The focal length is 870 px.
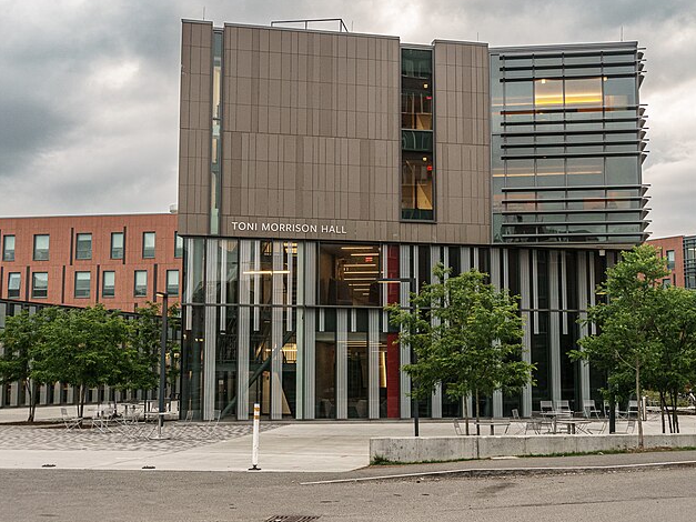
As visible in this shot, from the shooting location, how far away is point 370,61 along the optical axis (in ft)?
137

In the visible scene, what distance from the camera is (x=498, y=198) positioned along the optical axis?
41989mm

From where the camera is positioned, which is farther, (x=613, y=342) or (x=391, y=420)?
(x=391, y=420)

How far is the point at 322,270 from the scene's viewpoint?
40.8 m

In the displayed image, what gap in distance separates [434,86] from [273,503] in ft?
101

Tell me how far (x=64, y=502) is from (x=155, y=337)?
91.0 ft

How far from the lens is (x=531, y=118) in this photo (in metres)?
42.4

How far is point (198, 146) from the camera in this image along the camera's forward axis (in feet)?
130

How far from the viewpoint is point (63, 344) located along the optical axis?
3677 cm

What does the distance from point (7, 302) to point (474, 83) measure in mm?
34484

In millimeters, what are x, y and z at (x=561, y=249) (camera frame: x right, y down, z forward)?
(10566, -580, 42855)

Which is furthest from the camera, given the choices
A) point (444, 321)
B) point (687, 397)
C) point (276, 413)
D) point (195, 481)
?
point (687, 397)

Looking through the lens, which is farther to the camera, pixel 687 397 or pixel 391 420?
pixel 687 397

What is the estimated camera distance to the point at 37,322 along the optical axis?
1568 inches

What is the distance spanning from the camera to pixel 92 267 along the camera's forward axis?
2989 inches

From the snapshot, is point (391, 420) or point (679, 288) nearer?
point (679, 288)

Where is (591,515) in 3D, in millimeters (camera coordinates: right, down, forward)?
(3606, 3777, 12877)

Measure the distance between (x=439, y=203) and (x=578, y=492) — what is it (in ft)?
89.2

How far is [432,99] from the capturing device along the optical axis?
1666 inches

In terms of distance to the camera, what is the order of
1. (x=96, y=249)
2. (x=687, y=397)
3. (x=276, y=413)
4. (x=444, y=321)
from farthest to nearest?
(x=96, y=249) > (x=687, y=397) > (x=276, y=413) > (x=444, y=321)

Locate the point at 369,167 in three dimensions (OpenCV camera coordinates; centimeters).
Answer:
(101, -448, 4125)

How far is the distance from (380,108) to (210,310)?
12.6m

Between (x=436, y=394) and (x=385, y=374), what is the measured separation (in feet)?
8.64
